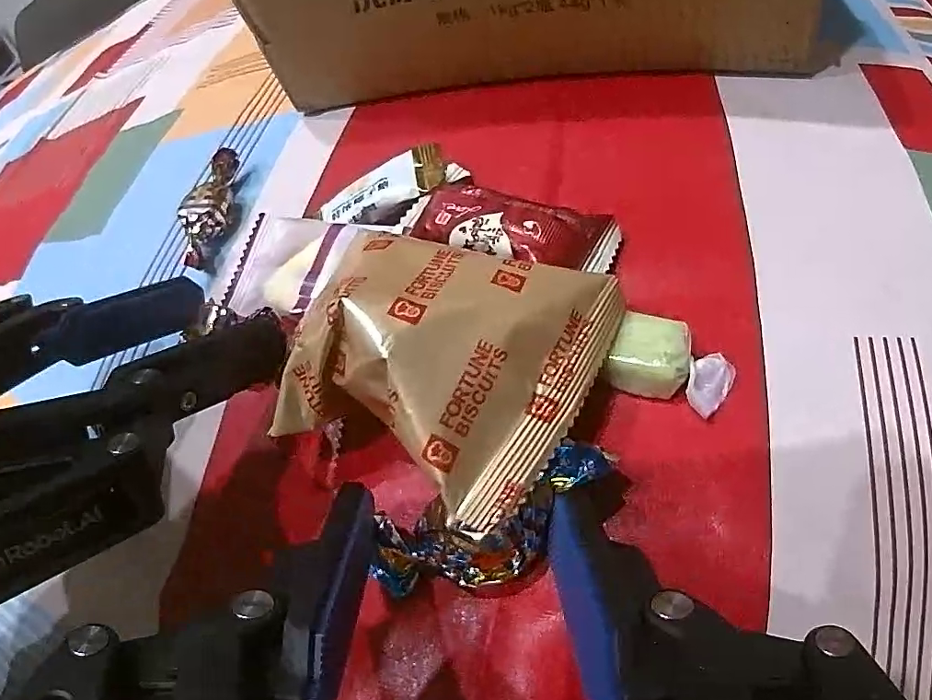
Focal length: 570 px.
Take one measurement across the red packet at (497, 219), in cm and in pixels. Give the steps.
Physical size ≈ 6.3 cm
Endpoints: (417, 202), (622, 247)
Size in pixels = √((622 − 417)² + (247 − 202)²) = 210 px
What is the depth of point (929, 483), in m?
0.100
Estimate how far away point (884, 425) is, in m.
0.112
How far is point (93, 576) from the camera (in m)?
0.151
